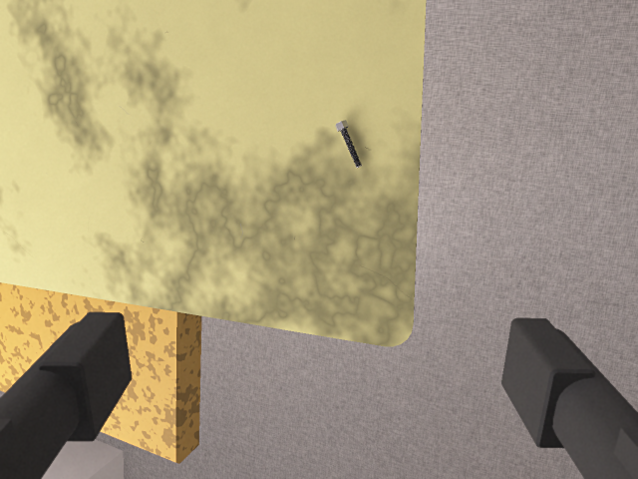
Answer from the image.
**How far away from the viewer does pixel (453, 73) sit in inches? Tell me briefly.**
I'd estimate 42.3 inches.

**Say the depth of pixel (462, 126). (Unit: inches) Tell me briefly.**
It's about 42.9 inches away.

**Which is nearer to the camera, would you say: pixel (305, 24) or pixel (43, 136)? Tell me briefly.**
Pixel (305, 24) is closer.

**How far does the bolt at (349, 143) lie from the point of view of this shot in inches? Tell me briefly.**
Estimated at 10.5 inches.

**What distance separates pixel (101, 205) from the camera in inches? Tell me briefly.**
The depth is 13.9 inches.

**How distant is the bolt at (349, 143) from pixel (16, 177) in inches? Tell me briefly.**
Roughly 11.1 inches.

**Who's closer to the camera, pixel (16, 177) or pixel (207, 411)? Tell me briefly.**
I'd say pixel (16, 177).

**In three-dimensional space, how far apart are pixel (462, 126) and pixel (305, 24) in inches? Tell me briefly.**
Straight line: 35.2 inches.

